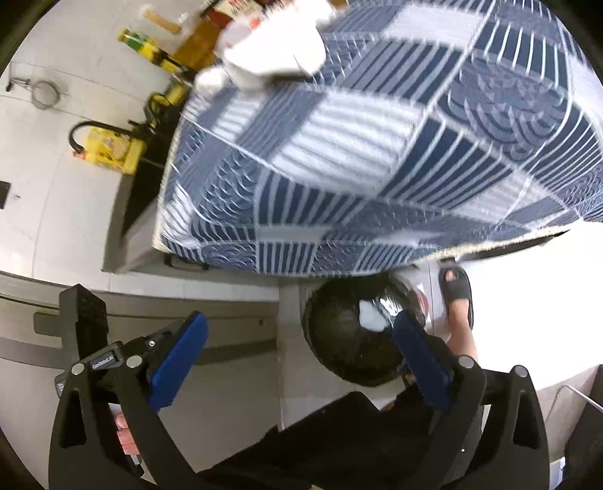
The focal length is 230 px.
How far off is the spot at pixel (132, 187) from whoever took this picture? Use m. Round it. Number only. 0.59
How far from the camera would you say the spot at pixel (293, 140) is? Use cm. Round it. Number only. 15
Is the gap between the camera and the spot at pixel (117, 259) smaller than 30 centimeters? No
